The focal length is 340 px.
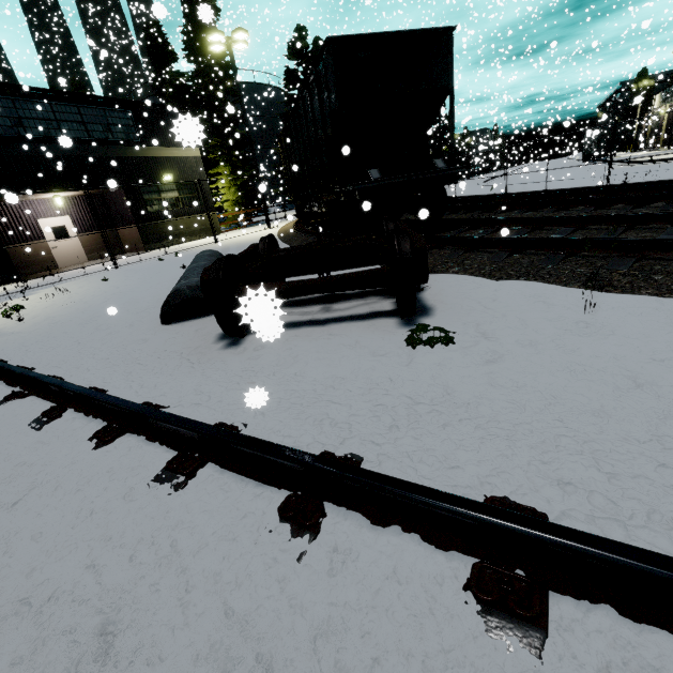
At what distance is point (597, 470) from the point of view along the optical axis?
160cm

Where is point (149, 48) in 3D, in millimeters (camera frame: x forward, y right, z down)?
(30595, -16773, -25764)

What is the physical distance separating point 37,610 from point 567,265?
572 centimetres

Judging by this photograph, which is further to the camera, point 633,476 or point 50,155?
point 50,155

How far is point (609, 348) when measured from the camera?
2708 millimetres

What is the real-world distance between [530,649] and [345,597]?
59cm

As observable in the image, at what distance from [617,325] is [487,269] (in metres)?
2.38

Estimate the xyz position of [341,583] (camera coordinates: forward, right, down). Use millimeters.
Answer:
(1276, 20, 919)

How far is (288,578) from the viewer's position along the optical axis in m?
1.33

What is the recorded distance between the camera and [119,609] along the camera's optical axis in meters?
1.34

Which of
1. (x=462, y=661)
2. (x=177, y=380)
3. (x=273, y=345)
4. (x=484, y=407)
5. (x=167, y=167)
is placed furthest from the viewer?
(x=167, y=167)

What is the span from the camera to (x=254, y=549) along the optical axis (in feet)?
4.80

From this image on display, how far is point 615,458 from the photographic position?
1679 mm

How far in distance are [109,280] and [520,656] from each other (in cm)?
1297

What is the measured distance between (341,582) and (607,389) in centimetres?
208

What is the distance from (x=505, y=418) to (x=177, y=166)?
24691 millimetres

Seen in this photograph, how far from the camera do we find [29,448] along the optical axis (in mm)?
2446

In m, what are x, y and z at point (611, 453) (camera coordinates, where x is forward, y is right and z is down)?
(1.72, 1.38, 0.59)

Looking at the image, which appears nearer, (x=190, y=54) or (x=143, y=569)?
(x=143, y=569)

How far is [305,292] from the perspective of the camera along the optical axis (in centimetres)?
408

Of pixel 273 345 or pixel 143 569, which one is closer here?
pixel 143 569

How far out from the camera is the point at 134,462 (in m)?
2.12

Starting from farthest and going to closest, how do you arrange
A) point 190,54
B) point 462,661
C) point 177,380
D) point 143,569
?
point 190,54, point 177,380, point 143,569, point 462,661
